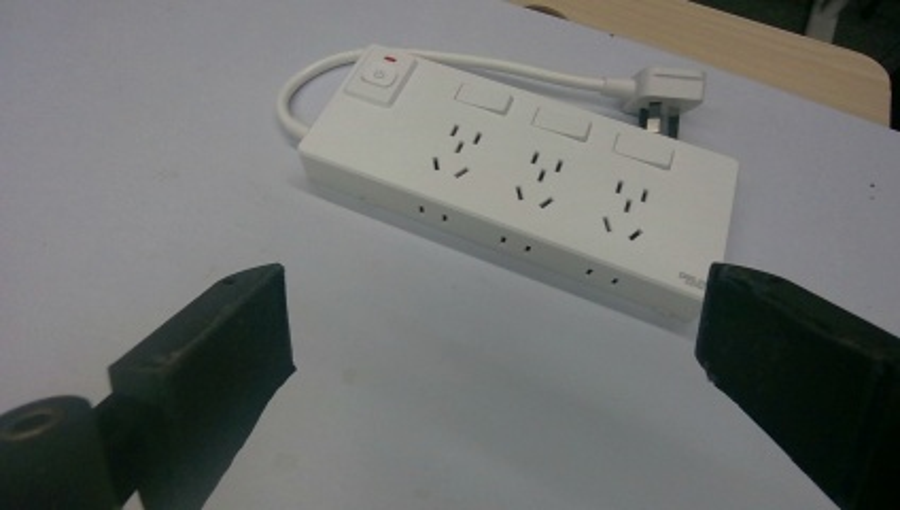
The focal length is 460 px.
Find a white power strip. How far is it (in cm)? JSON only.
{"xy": [521, 185], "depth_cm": 22.7}
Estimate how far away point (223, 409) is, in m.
0.072
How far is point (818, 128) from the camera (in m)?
0.280
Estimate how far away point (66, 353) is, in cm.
20.9
